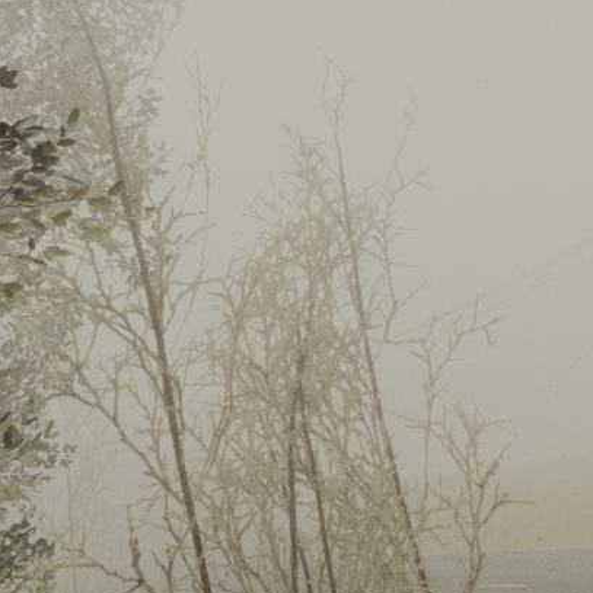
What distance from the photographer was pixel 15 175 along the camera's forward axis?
4.24 metres

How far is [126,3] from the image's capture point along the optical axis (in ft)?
28.0

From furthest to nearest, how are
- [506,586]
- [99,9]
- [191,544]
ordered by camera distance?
[191,544]
[506,586]
[99,9]

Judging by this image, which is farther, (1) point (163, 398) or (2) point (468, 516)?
(2) point (468, 516)

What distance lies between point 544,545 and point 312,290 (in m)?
16.5

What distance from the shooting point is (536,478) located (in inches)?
1163

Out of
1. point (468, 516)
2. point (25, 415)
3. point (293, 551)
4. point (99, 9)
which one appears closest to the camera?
point (25, 415)

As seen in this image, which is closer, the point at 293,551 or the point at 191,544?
the point at 293,551

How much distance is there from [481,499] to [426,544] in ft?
59.4

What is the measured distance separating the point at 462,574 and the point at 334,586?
12.4 m

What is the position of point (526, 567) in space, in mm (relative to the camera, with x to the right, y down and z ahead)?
(7411, 8601, 14855)

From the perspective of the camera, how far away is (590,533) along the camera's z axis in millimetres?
17012

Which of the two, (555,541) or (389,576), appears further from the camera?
(555,541)

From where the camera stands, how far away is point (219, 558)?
33129mm

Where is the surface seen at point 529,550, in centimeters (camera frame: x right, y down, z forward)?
(845, 906, 1669)

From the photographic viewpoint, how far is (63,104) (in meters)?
8.39

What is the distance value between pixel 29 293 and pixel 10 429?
206cm

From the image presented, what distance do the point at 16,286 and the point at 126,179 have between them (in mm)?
2598
